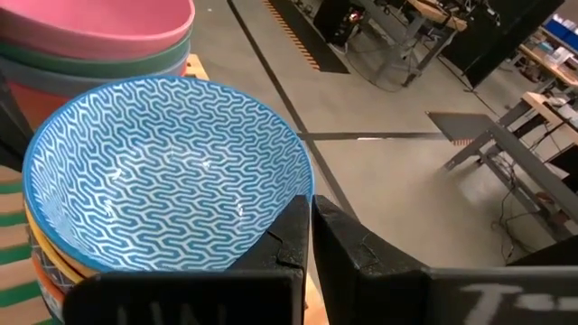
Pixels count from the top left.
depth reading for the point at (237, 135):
16 cm
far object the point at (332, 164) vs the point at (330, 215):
the point at (332, 164)
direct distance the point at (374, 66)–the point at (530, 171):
162 cm
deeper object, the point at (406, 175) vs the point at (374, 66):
the point at (374, 66)
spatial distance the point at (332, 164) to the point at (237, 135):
174 cm
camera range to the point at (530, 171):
198 cm
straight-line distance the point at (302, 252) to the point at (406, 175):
220 cm
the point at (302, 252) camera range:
7 cm
